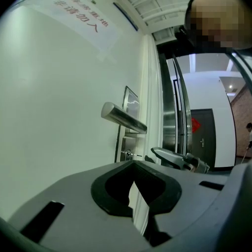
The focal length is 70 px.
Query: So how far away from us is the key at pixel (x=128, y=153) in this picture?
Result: About 0.198 meters
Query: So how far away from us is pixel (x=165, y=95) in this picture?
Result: About 0.591 meters
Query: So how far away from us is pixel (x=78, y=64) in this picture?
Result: About 0.103 meters
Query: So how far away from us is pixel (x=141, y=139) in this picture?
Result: About 0.239 meters
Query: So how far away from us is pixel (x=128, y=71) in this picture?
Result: About 0.223 meters
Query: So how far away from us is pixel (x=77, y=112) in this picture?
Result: About 0.114 meters
